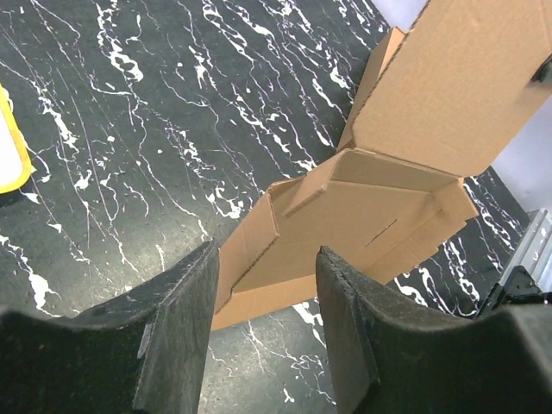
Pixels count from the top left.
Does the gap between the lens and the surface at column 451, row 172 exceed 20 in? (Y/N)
N

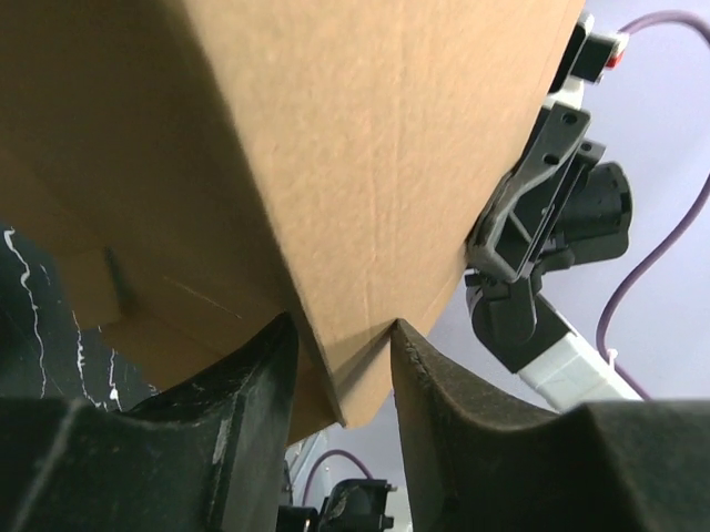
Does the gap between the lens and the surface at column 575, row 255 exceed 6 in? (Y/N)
Y

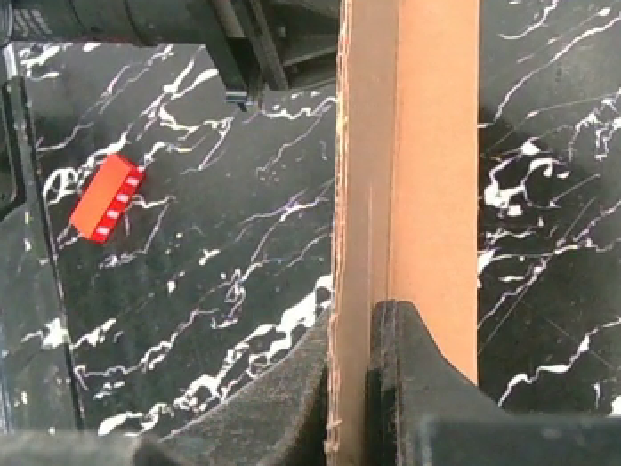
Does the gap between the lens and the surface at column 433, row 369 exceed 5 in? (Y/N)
N

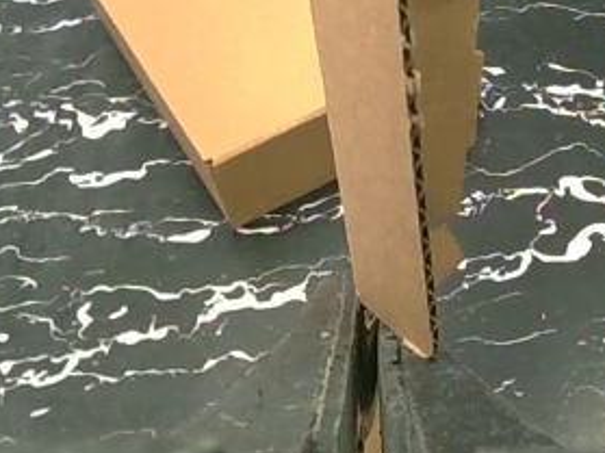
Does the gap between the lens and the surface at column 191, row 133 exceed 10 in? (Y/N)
Y

